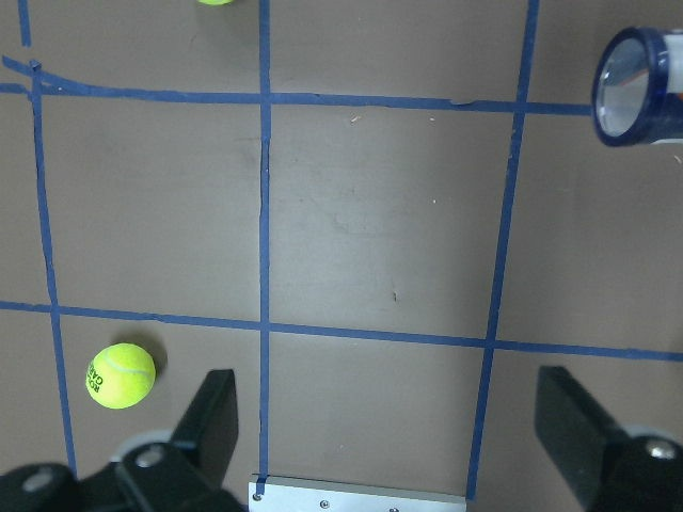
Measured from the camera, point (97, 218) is 0.525 m away.
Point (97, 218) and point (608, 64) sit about 0.496 m from each other.
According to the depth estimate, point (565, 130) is 0.461 m from the camera.
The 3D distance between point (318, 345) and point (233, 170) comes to 0.205 m.
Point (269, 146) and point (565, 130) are 0.280 m apart.
